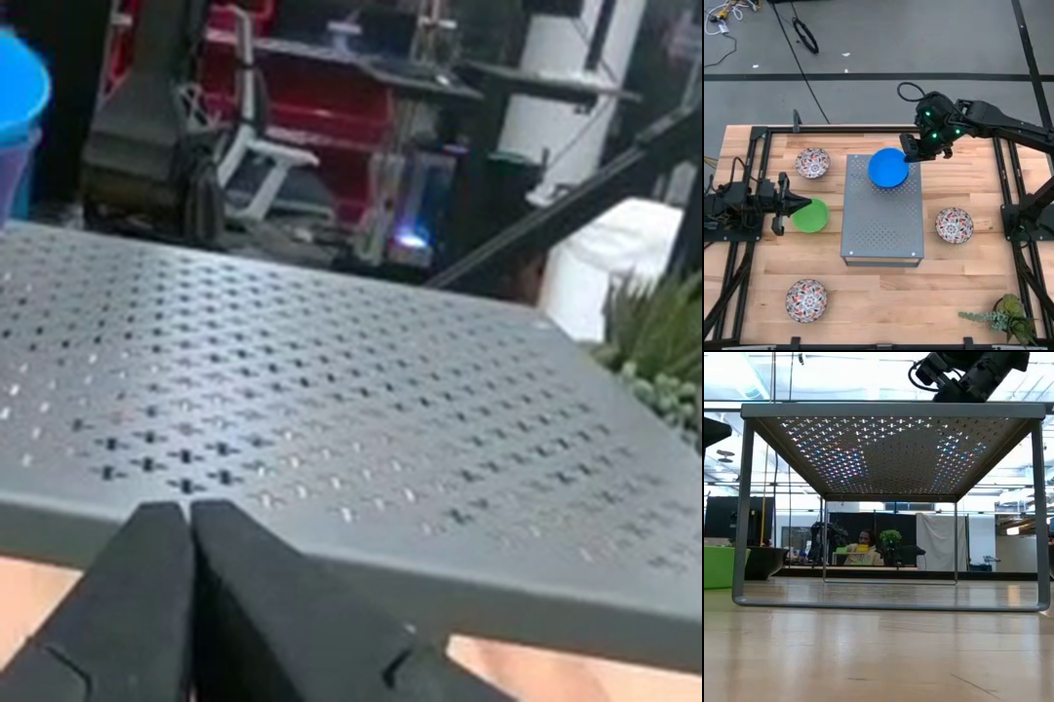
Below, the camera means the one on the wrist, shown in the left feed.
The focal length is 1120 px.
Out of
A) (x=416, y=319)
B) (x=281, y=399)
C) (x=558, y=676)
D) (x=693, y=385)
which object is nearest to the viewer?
(x=281, y=399)

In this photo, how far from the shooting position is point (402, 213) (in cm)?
366.2

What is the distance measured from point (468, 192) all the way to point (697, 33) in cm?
127.6

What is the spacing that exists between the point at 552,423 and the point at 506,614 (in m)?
0.103

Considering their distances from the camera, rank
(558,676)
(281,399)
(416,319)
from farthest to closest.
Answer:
(558,676)
(416,319)
(281,399)

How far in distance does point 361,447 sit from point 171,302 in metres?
0.103

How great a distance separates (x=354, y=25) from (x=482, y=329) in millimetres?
3912

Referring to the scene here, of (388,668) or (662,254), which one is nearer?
(388,668)

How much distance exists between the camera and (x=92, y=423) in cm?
24.2

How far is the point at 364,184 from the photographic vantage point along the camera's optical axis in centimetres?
373.6

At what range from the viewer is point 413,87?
3689mm

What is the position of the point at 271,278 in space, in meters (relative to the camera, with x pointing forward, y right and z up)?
(0.400, -0.029, 0.026)

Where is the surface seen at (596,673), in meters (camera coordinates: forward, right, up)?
(0.511, 0.101, -0.138)

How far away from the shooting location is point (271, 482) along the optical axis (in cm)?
23.4

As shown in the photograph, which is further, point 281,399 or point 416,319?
point 416,319

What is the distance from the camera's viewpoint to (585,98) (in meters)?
3.709

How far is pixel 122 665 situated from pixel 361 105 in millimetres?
4073

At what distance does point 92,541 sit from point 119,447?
0.035m

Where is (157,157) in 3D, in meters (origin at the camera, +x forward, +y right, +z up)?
(0.708, -0.124, 0.124)

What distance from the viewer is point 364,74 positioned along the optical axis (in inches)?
156.35

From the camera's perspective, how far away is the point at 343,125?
405.1 centimetres

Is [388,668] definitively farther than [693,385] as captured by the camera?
No

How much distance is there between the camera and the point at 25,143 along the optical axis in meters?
0.278
